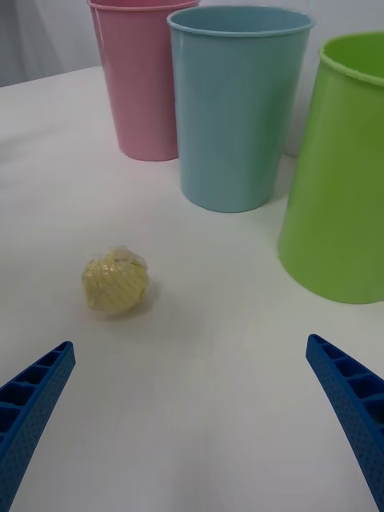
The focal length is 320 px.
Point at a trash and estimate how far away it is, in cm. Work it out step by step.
Location: (116, 282)
Edges: (85, 291), (147, 272)
Apparent size = √((147 − 85)² + (291 − 272)²) = 65 px
Physical size ≈ 6.6 cm
Depth = focal length × physical size ÷ apparent size = 320 × 6.6 ÷ 65 = 32.5 cm
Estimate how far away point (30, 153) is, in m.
0.580
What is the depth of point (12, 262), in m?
0.395
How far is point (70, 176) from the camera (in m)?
0.527
